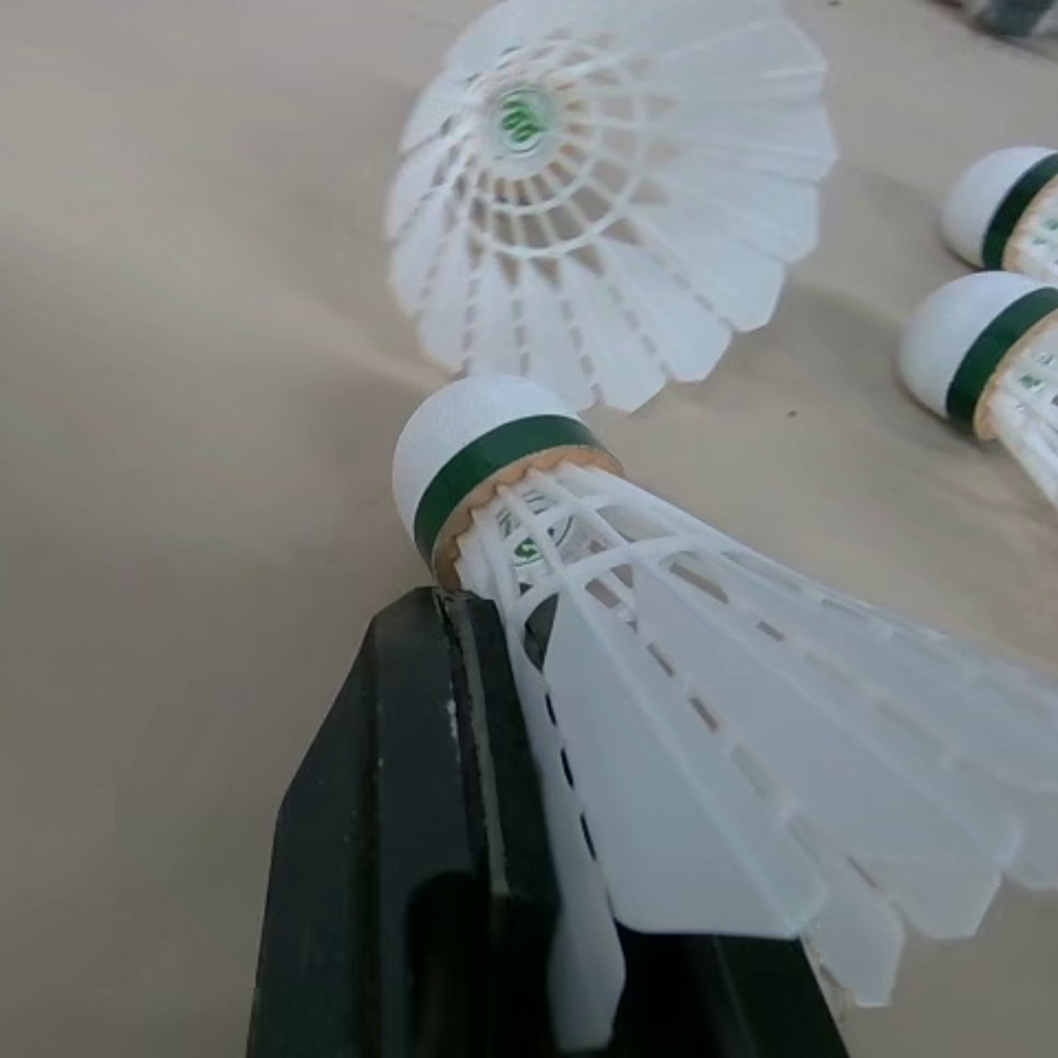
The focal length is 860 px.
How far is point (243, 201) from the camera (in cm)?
14.7
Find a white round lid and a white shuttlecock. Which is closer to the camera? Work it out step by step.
White round lid: at (977, 197), depth: about 18.9 cm
White shuttlecock: at (605, 197), depth: about 15.6 cm
Compare the depths: 15.6 < 18.9
Answer: white shuttlecock
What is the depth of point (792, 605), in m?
0.071
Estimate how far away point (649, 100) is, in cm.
15.2
